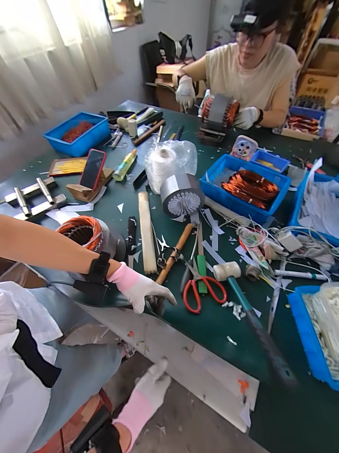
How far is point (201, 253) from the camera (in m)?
0.553
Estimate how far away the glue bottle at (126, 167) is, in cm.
81.2
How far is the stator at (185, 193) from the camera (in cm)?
61.1
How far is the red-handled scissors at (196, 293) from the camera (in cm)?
49.8
